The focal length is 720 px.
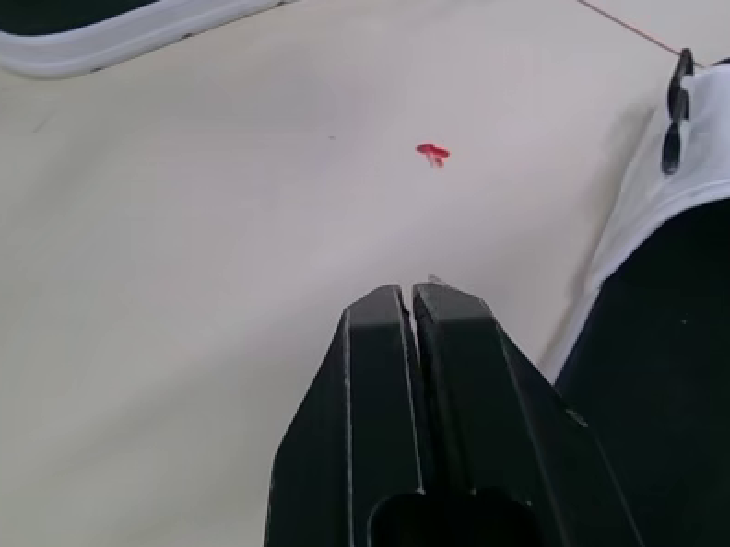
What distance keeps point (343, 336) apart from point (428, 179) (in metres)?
0.202

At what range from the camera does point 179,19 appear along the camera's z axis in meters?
0.312

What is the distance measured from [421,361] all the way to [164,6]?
0.896 ft

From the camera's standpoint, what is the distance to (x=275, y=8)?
334 mm

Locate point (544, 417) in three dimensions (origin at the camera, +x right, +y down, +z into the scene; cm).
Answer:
(1.7, 1.4, 6.9)

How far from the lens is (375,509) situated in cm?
6.1

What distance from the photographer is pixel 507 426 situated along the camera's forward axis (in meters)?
0.067

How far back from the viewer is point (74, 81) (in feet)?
1.020

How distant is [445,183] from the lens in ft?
0.905

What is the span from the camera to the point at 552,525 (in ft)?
0.195

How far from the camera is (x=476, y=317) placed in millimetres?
81

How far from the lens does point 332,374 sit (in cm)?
7.6

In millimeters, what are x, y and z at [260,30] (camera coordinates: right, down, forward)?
(-47, -111, 325)

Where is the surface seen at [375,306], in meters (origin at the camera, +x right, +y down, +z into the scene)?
(0.001, 0.004, 0.087)
